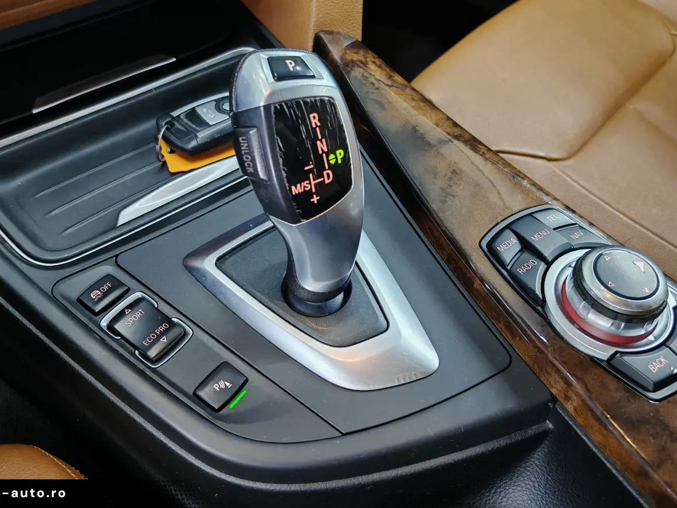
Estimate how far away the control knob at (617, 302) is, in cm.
29.7
